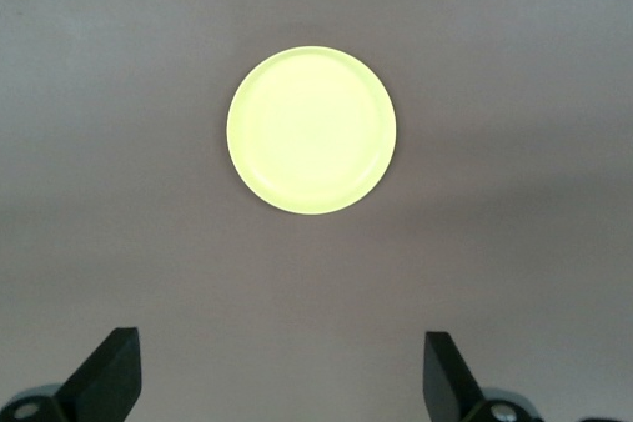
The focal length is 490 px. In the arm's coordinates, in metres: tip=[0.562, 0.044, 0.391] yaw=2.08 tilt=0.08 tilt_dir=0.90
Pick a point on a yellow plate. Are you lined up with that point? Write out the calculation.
Yellow plate: at (311, 132)
Where the gripper would land: (295, 157)
Gap right in the picture ≈ 0.018 m
Gap up in the picture ≈ 0.026 m
Picture right, in the arm's axes = (cos(yaw), sin(yaw)) = (cos(2.08), sin(2.08)) = (-0.487, 0.873)
Picture up, in the arm's axes = (-sin(yaw), cos(yaw)) = (-0.873, -0.487)
Move = gap right * picture right + gap up * picture up = 0.018 * (-0.487, 0.873) + 0.026 * (-0.873, -0.487) = (-0.031, 0.003) m
Target = tip + move = (0.562, 0.044) + (-0.031, 0.003) = (0.531, 0.047) m
Distance to move = sqrt((-0.031)^2 + 0.003^2) = 0.031 m
Lined up (within 0.02 m)? 0.031 >= 0.02, so no
